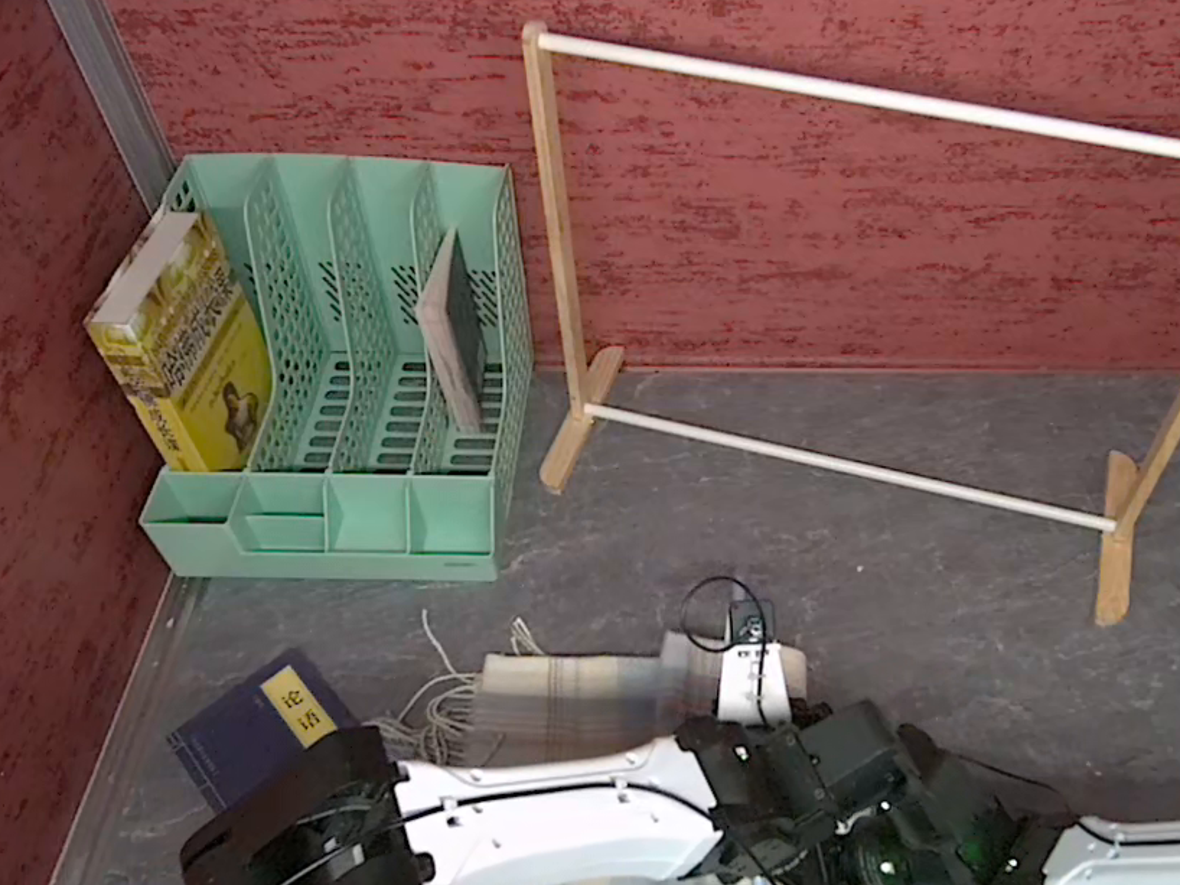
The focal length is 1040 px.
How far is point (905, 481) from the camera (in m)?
1.12
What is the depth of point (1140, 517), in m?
1.06
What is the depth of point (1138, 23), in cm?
94.0
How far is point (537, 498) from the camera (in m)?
1.11
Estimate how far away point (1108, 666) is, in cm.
99.9
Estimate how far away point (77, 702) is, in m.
0.95
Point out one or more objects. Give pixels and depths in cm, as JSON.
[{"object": "wooden clothes rack", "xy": [592, 371], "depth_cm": 122.5}, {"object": "yellow book", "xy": [176, 328], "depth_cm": 95.7}, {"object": "green plastic file organizer", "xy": [345, 481], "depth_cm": 104.6}, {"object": "dark thin book in organizer", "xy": [447, 315], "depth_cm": 103.1}]
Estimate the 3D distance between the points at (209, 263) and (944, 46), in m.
0.72
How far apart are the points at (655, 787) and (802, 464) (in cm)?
62.2
